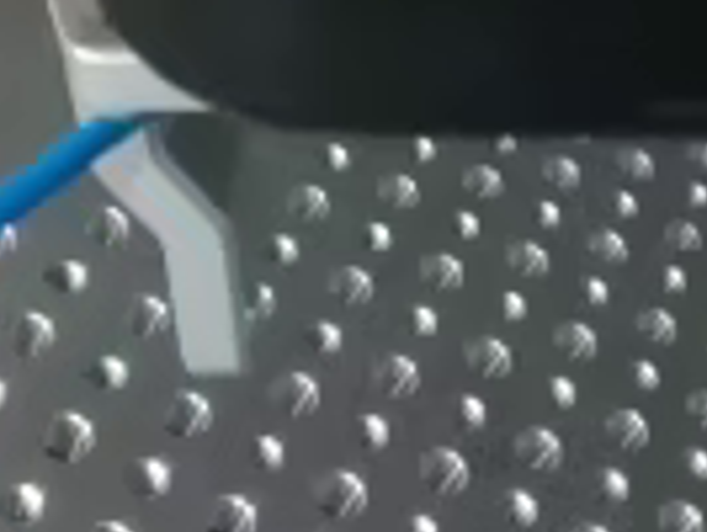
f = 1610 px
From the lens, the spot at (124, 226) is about 28.2 cm away.
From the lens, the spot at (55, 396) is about 25.5 cm away.
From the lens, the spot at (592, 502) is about 27.7 cm away.
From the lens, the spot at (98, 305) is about 26.8 cm away.
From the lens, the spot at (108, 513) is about 24.4 cm away.
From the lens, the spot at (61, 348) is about 26.0 cm away.
